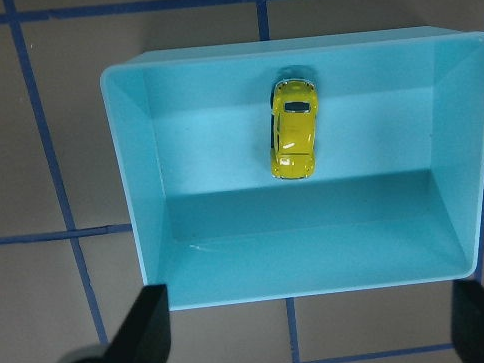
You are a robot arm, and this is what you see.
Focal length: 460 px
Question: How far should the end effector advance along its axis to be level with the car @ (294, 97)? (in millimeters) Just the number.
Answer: 306

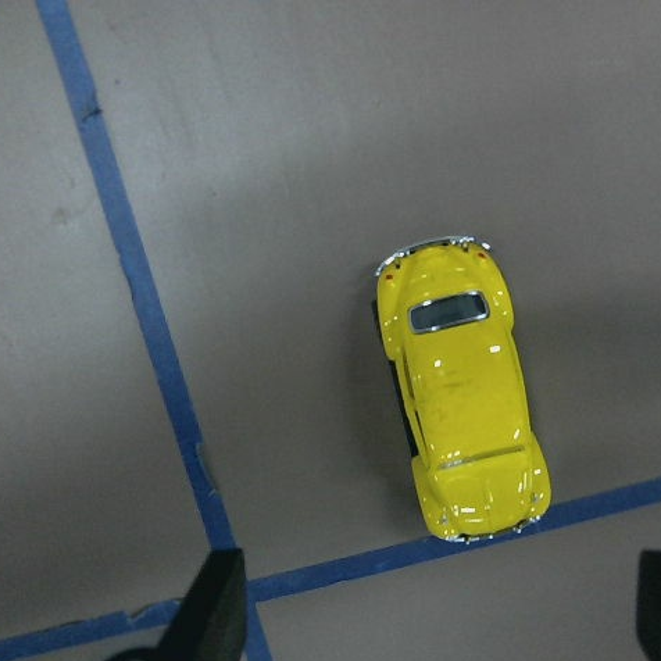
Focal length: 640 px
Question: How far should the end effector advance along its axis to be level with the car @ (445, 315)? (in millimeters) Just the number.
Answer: 55

